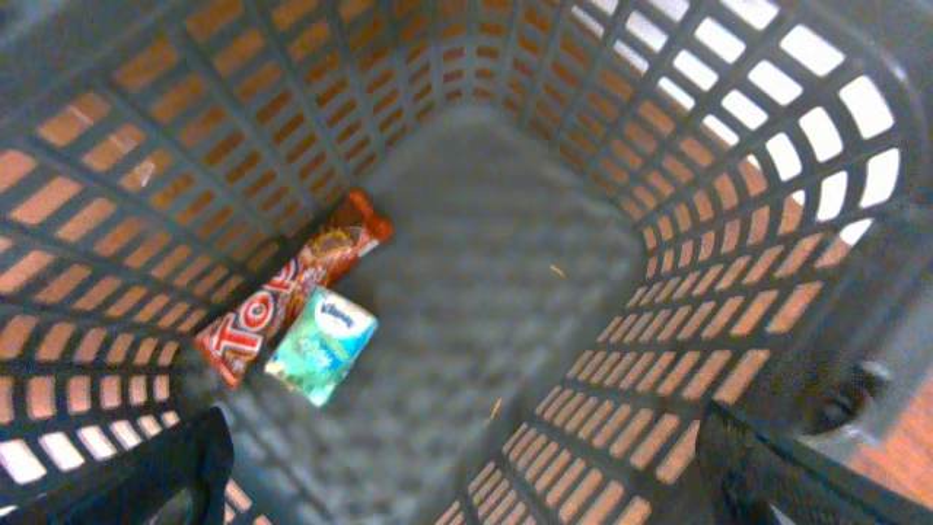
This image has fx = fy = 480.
Q: Am I, at my fingertips, closer than 80 cm to the red snack bar? Reply YES or NO.
A: YES
Q: Side offset from my fingertips to the teal tissue pack? (Unit: cm)
A: Left 10.6 cm
Q: How far is the teal tissue pack in front of your fingers, counting only the direction they point? (Unit: cm)
A: 21.4 cm
